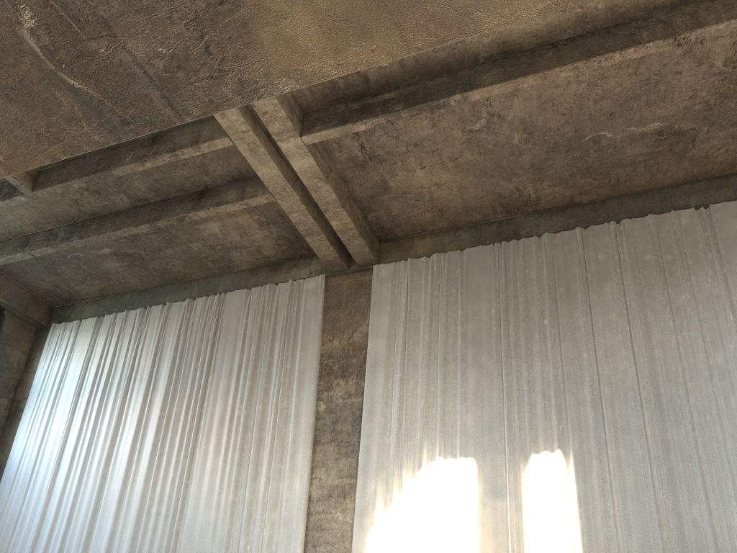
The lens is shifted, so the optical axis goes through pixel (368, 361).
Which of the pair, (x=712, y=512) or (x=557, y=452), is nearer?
(x=712, y=512)

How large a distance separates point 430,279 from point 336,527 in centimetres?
499

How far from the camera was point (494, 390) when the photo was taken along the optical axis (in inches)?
424

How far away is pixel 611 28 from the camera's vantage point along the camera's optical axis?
28.8 ft

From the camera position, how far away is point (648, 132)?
1040 centimetres

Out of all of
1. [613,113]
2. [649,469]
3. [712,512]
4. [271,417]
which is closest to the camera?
[712,512]

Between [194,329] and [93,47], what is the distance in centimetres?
1114

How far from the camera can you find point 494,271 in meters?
11.8

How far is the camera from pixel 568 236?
11.6m

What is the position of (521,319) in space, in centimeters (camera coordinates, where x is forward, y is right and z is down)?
(1117, 270, -75)

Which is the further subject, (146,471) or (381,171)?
(146,471)

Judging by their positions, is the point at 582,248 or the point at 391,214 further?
the point at 391,214

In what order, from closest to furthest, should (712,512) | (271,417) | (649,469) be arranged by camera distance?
(712,512)
(649,469)
(271,417)

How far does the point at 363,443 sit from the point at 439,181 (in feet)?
16.4

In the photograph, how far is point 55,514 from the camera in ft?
43.1

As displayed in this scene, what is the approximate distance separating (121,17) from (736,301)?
9.82m

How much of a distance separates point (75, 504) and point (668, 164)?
1317cm

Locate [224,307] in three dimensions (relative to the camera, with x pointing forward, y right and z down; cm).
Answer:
(1404, -319, -122)

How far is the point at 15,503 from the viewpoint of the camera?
540 inches

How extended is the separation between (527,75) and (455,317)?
169 inches

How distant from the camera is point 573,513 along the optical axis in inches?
374

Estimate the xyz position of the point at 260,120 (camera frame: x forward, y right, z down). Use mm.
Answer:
(10458, -1791, -3991)

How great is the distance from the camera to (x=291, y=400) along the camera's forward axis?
12.3 m
